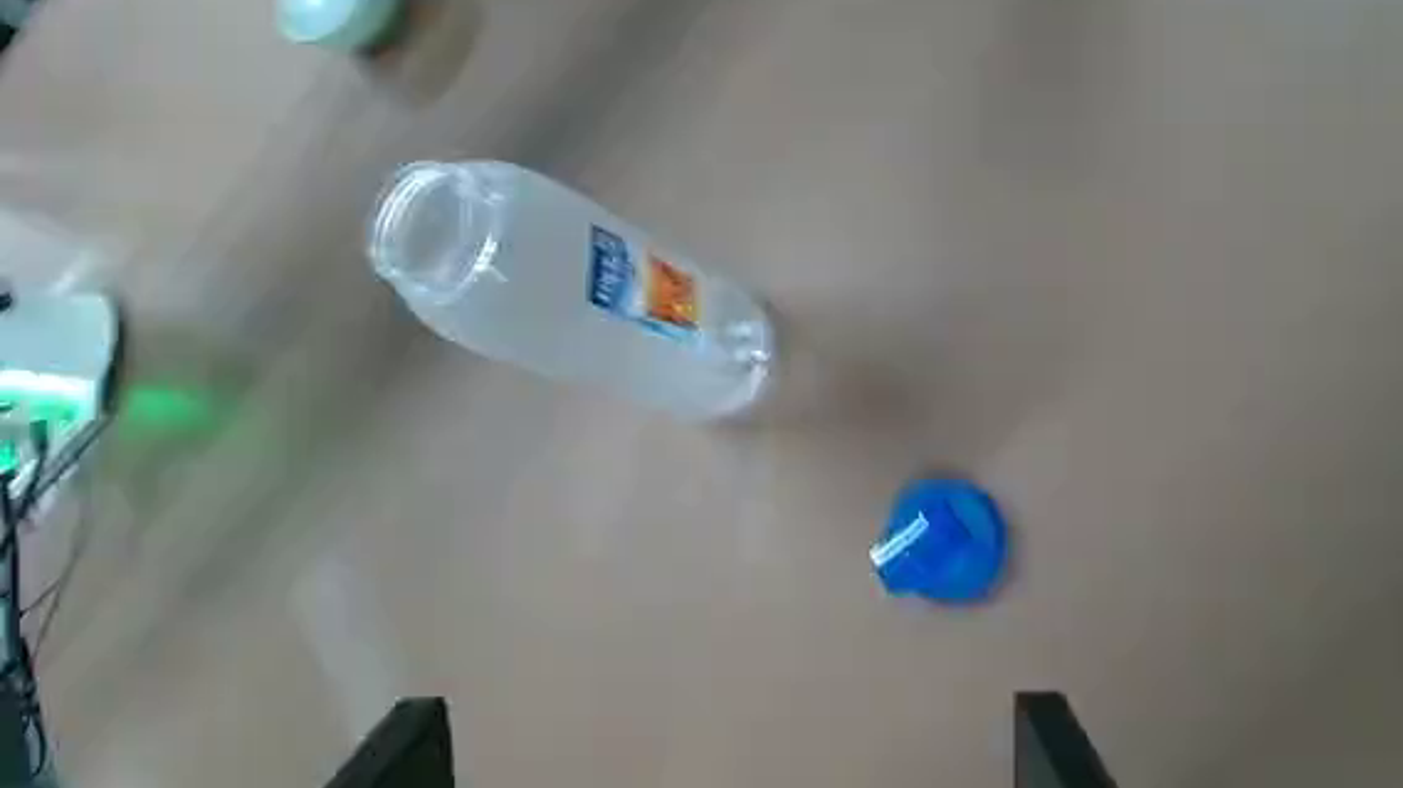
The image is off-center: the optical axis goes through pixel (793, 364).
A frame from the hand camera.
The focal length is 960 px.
<question>Could you estimate the x, y, z coordinates of the small printed label relative to the camera? I'd like them in cm, and the axes are x right, y down, z forward.</question>
<answer>-7.9, -3.9, 47.4</answer>
<question>Taking the camera as the origin, where is the bottle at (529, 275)? Express it as x, y, z in cm along x right, y down, z forward.</question>
<answer>-11.7, -4.0, 42.3</answer>
